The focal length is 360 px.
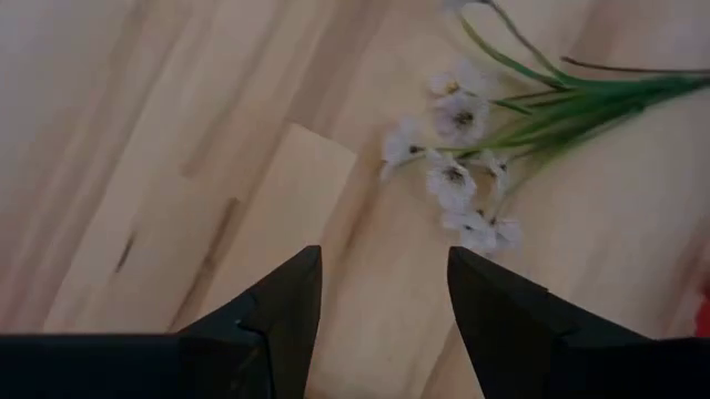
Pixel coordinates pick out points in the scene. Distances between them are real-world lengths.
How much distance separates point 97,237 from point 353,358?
15.2 centimetres

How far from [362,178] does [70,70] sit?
16.0 centimetres

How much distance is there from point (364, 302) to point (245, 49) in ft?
0.50

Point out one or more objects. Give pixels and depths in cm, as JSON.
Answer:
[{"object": "pale sprig", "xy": [460, 190], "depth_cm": 21.0}]

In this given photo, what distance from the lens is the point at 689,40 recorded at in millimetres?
225

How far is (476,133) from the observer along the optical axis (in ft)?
0.69

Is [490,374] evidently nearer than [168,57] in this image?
Yes

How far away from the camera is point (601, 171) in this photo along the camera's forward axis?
22.1cm

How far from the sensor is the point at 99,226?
0.608 feet

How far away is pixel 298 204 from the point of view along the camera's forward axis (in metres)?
0.20

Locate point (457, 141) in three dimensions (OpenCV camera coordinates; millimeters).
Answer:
(58, -36, 208)

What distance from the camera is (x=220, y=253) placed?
0.19 m

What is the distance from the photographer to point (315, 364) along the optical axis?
0.665 ft

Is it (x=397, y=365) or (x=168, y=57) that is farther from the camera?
(x=397, y=365)

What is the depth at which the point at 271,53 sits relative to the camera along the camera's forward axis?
193mm

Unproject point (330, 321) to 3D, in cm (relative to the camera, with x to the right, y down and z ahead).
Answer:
(-1.6, 6.7, 20.3)

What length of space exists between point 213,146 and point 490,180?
158mm

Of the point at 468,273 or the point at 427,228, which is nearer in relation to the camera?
the point at 468,273
